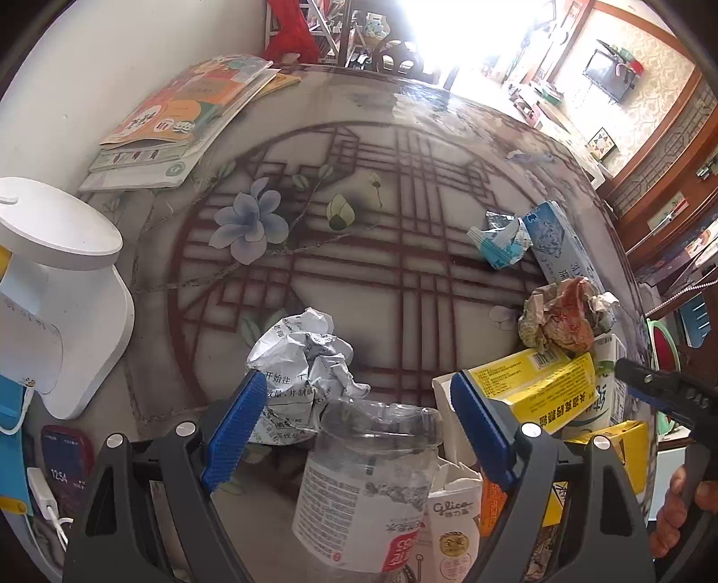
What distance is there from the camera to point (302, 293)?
19.7 cm

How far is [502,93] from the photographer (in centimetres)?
269.7

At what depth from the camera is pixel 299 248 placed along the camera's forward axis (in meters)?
0.212

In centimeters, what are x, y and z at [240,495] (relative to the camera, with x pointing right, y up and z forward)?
(-7.6, -12.4, 13.4)

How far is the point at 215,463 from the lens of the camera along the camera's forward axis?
0.202ft

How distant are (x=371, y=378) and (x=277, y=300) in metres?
0.086

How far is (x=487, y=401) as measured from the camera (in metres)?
0.086

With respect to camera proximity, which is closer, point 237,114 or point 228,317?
point 228,317

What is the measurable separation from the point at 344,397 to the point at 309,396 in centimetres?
1.8

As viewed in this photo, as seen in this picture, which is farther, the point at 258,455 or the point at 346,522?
the point at 258,455

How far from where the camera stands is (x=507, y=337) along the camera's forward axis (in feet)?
0.694

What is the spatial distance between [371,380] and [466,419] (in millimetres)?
94

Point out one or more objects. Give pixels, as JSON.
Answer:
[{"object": "clear bottle", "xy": [368, 476]}]

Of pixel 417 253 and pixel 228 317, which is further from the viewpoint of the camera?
pixel 417 253

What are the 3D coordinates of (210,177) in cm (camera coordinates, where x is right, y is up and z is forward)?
(-15.0, 12.6, 23.0)

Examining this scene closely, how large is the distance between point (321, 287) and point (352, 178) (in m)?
0.125

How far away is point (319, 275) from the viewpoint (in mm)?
205

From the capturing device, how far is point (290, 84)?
13.26 inches
